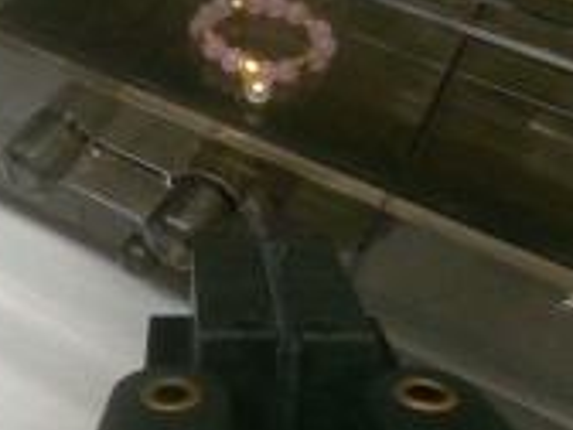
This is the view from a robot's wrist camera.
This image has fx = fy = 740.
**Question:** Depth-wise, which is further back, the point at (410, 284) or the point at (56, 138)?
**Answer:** Probably the point at (56, 138).

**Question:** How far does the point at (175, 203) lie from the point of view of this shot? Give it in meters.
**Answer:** The point at (175, 203) sits about 0.11 metres away.

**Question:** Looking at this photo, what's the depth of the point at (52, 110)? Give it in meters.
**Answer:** It's about 0.12 metres away.

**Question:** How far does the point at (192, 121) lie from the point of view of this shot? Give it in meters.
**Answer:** The depth is 0.10 metres.

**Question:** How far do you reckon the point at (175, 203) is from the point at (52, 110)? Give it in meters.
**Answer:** About 0.03 metres, straight-line.

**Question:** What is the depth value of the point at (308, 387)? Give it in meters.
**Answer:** I'd say 0.08 metres.

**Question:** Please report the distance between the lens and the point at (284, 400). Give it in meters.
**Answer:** Depth: 0.08 metres.

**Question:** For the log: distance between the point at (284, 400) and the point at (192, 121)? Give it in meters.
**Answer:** My estimate is 0.04 metres.

